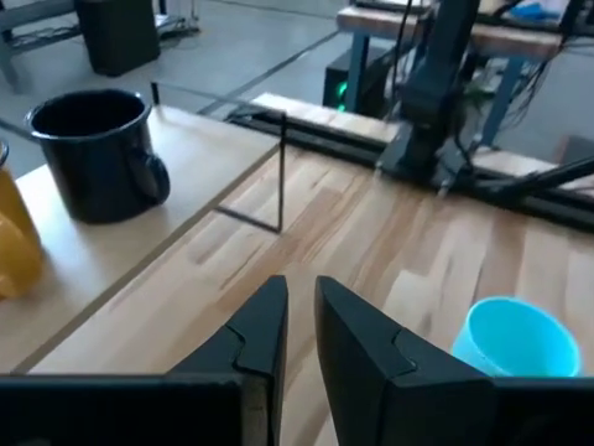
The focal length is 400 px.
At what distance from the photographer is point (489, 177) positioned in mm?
686

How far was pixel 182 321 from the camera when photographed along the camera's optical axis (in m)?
0.457

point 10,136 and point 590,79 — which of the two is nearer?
point 10,136

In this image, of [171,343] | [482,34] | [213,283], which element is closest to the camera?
[171,343]

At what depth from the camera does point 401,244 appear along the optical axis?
577mm

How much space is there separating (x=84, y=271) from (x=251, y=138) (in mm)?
257

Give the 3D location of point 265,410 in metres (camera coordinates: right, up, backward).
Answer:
(-0.004, -0.023, -0.049)

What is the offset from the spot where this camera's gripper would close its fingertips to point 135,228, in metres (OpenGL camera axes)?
(-0.148, 0.015, -0.242)

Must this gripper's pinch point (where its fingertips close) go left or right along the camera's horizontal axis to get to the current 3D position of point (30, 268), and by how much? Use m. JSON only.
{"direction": "left", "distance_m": 0.178}

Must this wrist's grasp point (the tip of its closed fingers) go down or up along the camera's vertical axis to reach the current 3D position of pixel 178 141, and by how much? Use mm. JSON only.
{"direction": "up", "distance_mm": 117}

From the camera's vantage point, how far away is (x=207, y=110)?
2.907 m

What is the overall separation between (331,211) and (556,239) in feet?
1.069

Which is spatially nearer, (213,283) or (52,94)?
(213,283)

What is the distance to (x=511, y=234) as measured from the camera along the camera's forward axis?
0.606m

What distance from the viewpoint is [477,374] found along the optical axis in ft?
0.200

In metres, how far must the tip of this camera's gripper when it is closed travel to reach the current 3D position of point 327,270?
0.425

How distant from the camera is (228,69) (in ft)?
11.753

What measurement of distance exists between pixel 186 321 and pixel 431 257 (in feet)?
1.099

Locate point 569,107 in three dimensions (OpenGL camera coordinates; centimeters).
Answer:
(189.6, 80.7, -290.9)

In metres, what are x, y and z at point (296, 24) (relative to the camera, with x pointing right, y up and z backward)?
(-0.015, 2.404, -4.860)

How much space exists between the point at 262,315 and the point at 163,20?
5.059 m

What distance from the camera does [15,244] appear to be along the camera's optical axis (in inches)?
9.42

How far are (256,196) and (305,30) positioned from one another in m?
4.538

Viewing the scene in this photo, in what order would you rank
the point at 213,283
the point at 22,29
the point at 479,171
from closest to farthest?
the point at 213,283
the point at 479,171
the point at 22,29

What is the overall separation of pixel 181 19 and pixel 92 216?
4.849 m

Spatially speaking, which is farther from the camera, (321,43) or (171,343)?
(321,43)

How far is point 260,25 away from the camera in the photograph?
188.12 inches
